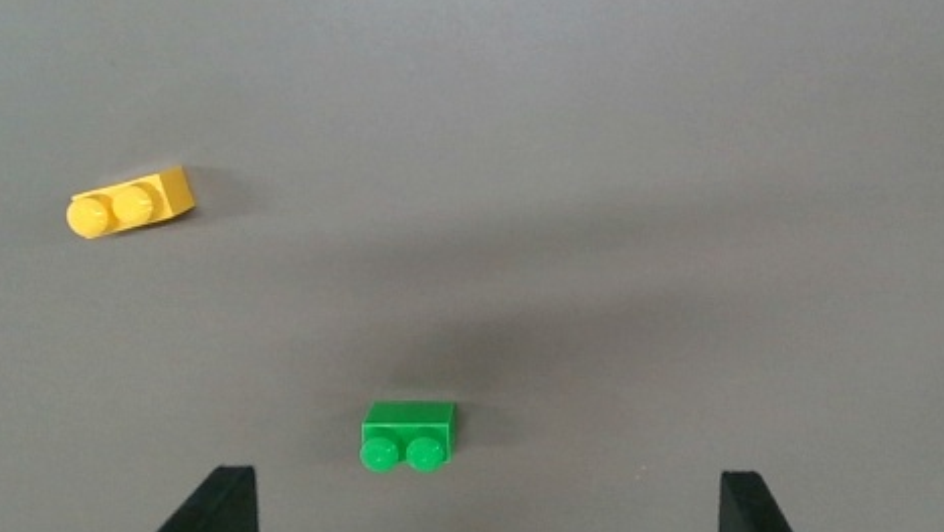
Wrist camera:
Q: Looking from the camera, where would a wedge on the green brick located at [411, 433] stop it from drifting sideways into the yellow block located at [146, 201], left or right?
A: left
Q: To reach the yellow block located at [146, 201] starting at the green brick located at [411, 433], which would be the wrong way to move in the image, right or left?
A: right
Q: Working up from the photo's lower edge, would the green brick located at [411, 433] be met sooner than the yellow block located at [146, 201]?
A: yes
